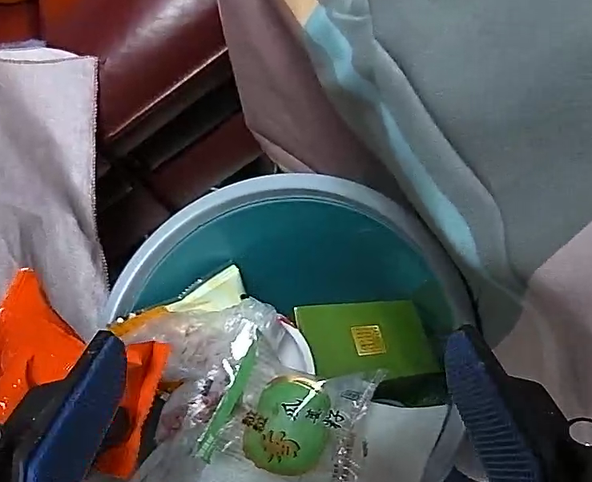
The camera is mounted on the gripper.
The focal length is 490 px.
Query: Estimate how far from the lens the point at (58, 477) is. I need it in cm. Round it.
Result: 7 cm.
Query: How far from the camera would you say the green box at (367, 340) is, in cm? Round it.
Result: 33 cm.
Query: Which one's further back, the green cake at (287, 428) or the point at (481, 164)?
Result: The green cake at (287, 428).
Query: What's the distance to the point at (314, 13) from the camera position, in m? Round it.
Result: 0.20 m.
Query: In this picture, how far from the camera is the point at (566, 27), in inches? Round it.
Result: 4 in.
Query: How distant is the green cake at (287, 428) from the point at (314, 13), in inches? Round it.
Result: 8 in.
